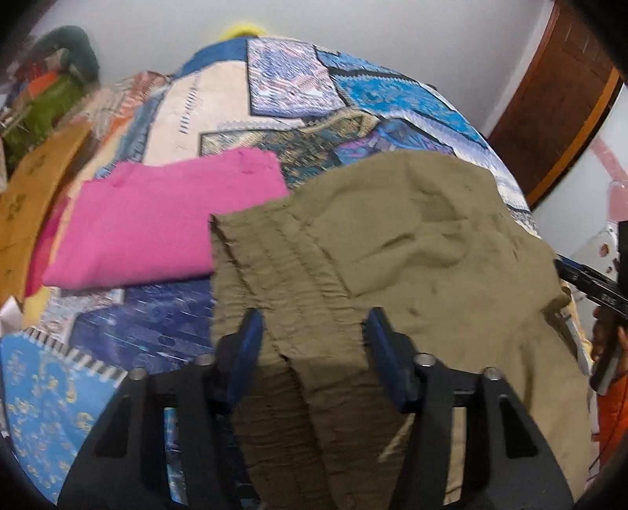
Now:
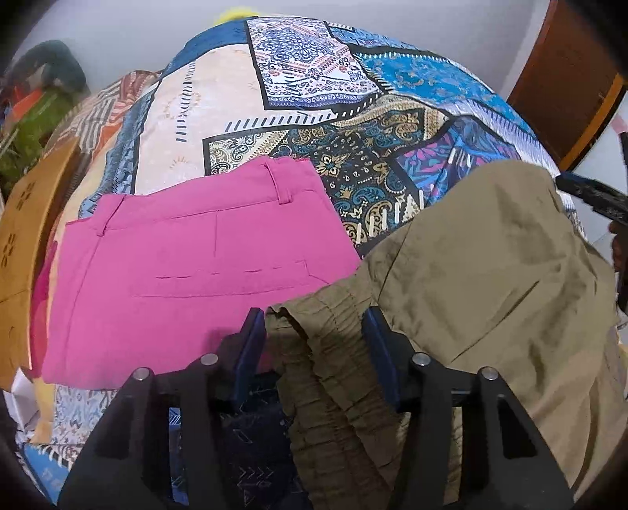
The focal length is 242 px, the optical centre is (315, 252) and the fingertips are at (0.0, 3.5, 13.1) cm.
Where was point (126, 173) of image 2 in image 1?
[136, 152]
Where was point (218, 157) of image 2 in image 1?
[209, 147]
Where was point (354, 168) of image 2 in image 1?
[304, 157]
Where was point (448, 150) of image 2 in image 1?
[374, 142]
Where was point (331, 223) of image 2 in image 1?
[279, 189]
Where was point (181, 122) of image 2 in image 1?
[185, 118]
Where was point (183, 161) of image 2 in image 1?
[182, 148]
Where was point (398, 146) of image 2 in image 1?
[339, 142]
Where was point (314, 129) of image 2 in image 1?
[285, 133]
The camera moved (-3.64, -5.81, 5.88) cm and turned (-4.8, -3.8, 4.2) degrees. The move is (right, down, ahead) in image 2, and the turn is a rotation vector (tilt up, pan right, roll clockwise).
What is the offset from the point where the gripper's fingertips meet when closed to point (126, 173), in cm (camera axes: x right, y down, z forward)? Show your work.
Match in image 1: (136, 152)
Lens distortion: too large to triangulate
Depth: about 20.8 cm
Right of the camera: about -22.2 cm
Down from the camera: about -9.3 cm
Offset = (right, down, depth) - fingertips = (-22.2, -9.3, 20.8) - (0.0, 3.5, 13.1) = (-22.2, -12.8, 7.7) cm
Between the fingers? no
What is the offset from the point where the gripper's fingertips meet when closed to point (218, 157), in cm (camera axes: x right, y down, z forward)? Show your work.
Match in image 1: (209, 147)
Lens distortion: too large to triangulate
Depth: about 22.5 cm
Right of the camera: about -10.2 cm
Down from the camera: about -10.0 cm
Offset = (right, down, depth) - fingertips = (-10.2, -10.0, 22.5) - (0.0, 3.5, 13.1) = (-10.2, -13.5, 9.4) cm
Between the fingers? no
